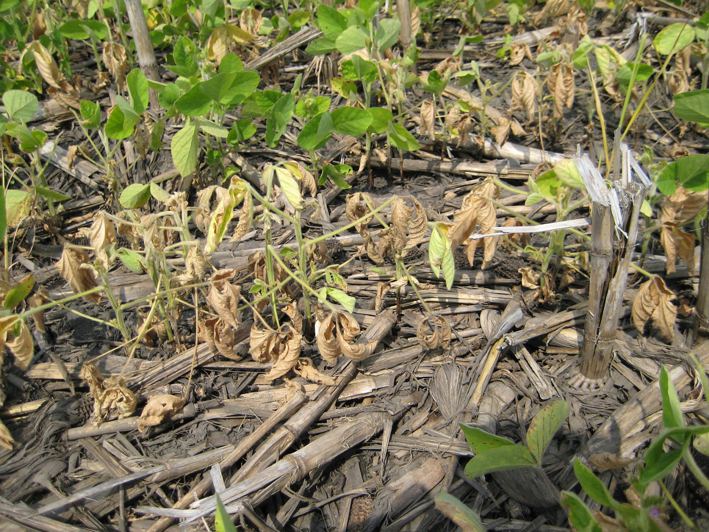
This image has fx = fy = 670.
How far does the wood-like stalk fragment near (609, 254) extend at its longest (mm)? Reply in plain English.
I'd say 189 mm.
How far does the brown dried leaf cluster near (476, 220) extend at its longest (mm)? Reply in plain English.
I'd say 75 mm.
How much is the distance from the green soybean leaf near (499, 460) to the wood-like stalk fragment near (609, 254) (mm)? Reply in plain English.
Just about 186 mm.
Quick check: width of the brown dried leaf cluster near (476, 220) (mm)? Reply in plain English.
37 mm, roughly.
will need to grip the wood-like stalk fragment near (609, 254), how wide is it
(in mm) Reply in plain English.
I'd estimate 30 mm.
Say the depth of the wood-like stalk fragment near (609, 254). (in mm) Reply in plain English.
About 522 mm from the camera.
